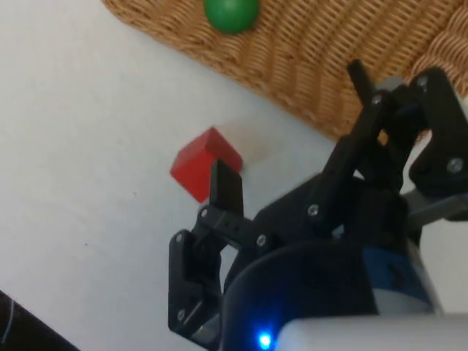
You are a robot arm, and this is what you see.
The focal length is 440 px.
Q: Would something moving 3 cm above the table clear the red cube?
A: No
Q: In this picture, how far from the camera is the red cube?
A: ~42.9 cm
